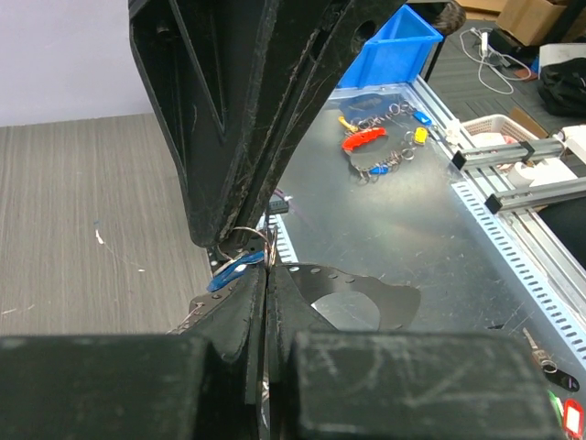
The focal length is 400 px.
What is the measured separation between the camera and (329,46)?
107 millimetres

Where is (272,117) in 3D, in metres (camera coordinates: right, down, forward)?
(-0.006, -0.028, 0.110)

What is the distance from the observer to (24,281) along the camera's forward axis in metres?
0.514

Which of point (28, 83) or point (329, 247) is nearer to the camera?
point (329, 247)

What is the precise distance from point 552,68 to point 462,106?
2.460 ft

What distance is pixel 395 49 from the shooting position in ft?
2.833

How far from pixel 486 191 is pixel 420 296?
295 mm

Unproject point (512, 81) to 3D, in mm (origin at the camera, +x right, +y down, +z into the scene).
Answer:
(1508, -956, 2800)

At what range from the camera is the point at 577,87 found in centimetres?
258.3

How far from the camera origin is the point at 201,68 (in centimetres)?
11.5

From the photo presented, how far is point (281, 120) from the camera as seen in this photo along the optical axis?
11.3 cm

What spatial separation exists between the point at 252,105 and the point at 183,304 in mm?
470

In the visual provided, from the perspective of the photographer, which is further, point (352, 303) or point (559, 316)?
point (559, 316)

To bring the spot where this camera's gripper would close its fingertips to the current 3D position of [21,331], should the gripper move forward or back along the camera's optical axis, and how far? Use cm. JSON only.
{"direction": "forward", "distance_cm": 32.5}

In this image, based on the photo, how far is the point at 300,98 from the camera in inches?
4.38

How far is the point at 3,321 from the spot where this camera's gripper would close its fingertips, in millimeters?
498

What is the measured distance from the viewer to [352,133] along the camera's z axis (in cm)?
80.5

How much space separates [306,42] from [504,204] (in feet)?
2.349

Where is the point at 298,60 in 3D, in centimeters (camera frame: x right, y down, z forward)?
(0.1, -4.2, 10.5)

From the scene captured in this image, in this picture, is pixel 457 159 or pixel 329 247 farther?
pixel 457 159

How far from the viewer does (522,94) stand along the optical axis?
270.9 centimetres

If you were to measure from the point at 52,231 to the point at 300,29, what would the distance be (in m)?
0.596

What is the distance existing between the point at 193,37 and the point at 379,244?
561 mm

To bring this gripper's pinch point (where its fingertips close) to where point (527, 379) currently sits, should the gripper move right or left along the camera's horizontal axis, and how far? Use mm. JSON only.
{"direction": "right", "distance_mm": 30}

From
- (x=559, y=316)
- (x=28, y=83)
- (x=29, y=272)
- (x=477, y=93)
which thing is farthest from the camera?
(x=477, y=93)

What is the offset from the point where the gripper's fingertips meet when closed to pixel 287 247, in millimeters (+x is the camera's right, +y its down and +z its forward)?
(1, 24, 463)

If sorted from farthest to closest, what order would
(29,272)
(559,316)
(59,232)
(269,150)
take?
(559,316)
(59,232)
(29,272)
(269,150)
